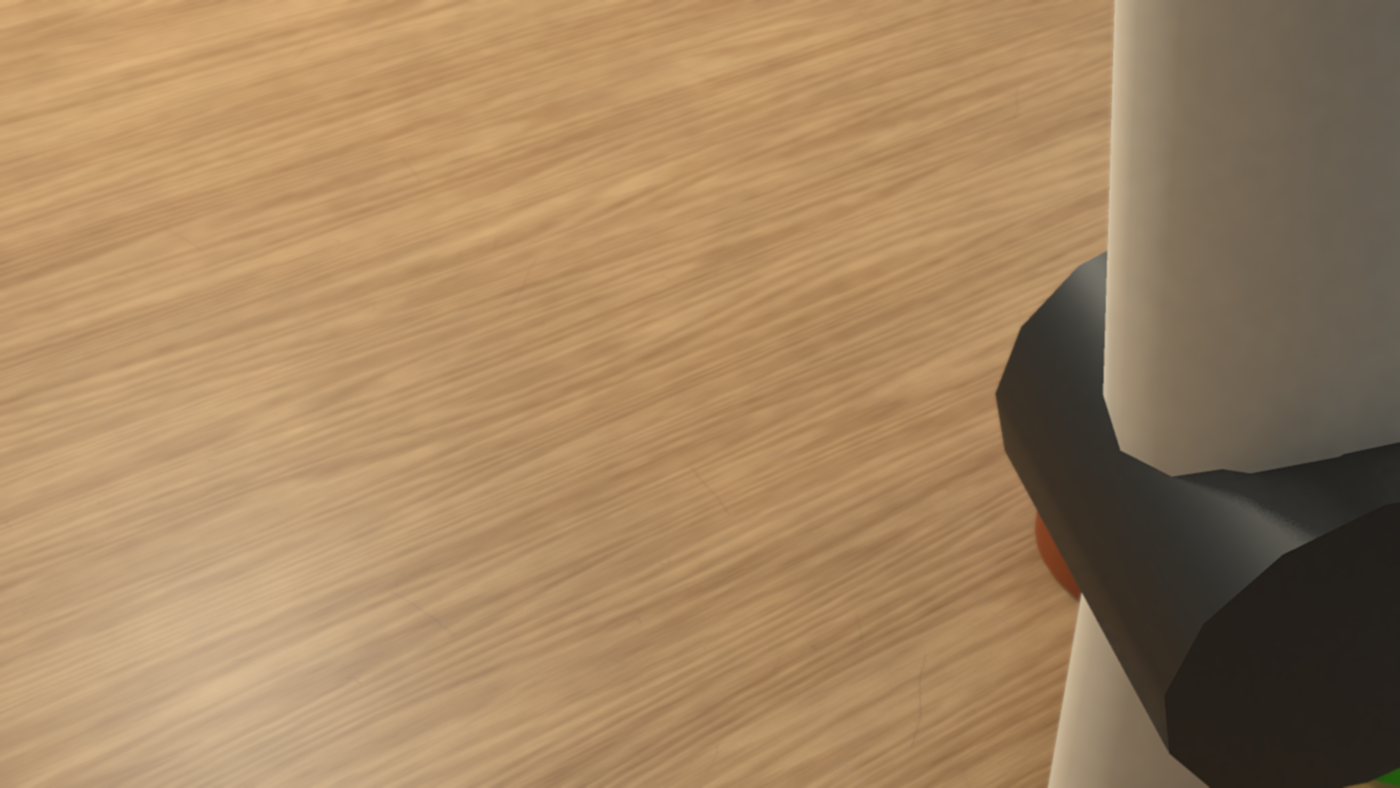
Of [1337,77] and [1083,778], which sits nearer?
[1337,77]

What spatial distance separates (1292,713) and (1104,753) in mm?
55

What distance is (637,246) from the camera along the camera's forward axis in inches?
26.15

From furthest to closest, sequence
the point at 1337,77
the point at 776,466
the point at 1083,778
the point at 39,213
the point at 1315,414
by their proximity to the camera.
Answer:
the point at 39,213 > the point at 776,466 > the point at 1083,778 > the point at 1315,414 > the point at 1337,77

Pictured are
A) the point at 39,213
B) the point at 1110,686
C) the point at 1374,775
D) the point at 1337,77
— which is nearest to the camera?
the point at 1337,77

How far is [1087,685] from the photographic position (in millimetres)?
293

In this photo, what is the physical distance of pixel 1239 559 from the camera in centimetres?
22.6

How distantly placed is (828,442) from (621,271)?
14.1 cm

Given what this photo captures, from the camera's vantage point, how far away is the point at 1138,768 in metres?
0.288

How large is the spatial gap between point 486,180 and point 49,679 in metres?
0.318

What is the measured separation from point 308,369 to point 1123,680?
15.95 inches

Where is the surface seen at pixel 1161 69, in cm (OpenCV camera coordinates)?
(6.2, -4.3, 20.3)

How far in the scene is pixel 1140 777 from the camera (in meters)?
0.289

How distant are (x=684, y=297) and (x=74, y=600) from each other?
263 mm

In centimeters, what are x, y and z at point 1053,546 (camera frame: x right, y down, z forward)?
(11.5, 5.0, 49.4)

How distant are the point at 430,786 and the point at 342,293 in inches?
10.44

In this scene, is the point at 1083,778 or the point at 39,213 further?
the point at 39,213

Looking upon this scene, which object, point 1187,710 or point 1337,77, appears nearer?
point 1337,77

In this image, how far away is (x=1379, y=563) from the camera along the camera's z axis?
226mm

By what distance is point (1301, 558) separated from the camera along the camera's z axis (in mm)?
222

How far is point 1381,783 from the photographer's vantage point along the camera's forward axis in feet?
1.415

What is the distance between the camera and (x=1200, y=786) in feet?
0.925

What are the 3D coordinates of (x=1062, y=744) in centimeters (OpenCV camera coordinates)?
(7.6, 7.3, 31.7)
